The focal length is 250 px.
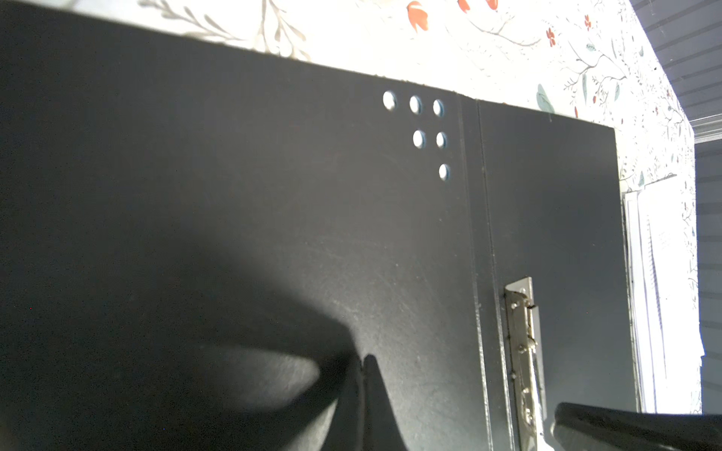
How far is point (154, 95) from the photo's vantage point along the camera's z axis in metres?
0.07

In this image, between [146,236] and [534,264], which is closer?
[146,236]

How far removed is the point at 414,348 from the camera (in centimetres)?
11.2

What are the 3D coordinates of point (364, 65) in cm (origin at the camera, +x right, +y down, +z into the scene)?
(0.2, -6.3, 10.7)

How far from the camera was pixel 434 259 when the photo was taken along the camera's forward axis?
4.70 inches

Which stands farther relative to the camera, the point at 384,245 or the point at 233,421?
the point at 384,245

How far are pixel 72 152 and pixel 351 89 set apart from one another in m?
0.09

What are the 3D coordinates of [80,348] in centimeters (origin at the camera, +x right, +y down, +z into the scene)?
(-6.6, 2.7, 6.0)

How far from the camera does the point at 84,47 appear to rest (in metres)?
0.06

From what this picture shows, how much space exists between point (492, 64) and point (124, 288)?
0.657 ft

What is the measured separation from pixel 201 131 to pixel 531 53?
22.2 cm

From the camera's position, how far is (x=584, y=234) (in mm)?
211

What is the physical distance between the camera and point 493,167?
0.485 feet

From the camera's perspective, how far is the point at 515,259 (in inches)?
6.08

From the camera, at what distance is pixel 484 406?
13.7 centimetres

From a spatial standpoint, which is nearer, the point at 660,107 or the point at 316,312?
the point at 316,312

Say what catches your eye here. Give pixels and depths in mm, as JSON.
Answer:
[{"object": "files", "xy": [656, 273], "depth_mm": 342}]

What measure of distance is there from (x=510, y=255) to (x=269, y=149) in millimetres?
144
